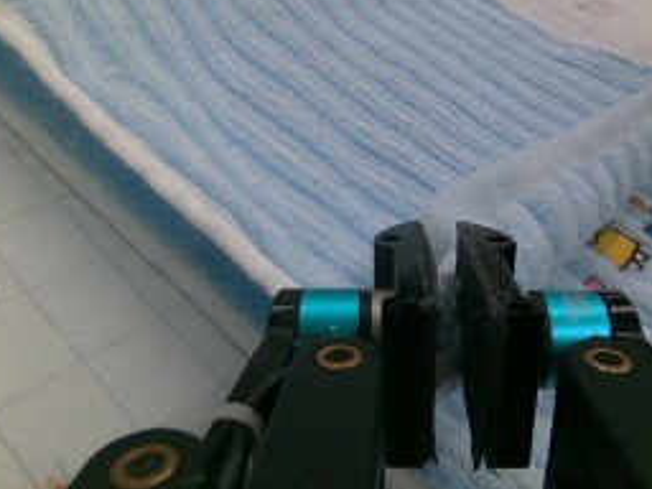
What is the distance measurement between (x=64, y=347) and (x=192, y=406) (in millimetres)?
32

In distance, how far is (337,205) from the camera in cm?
17.3

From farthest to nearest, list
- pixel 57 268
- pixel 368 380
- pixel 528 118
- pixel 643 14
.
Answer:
1. pixel 643 14
2. pixel 528 118
3. pixel 57 268
4. pixel 368 380

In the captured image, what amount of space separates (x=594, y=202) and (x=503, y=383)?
0.116 m

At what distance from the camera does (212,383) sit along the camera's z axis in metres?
0.131

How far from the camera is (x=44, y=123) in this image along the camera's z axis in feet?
0.567

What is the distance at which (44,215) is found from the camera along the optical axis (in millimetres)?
155

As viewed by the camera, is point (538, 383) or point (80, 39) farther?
point (80, 39)

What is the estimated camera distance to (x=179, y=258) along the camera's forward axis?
152 millimetres

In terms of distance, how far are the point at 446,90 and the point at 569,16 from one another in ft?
0.626

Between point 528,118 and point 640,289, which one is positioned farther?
point 528,118

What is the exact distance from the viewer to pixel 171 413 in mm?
125

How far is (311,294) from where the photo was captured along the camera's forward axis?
86 millimetres

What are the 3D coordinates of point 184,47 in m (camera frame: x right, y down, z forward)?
(-0.051, -0.072, 0.209)

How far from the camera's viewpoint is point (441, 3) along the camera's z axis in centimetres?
29.2

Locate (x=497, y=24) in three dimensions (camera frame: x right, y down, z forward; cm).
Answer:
(9.4, -12.1, 29.4)

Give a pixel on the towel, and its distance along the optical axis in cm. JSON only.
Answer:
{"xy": [289, 80], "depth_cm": 21.4}
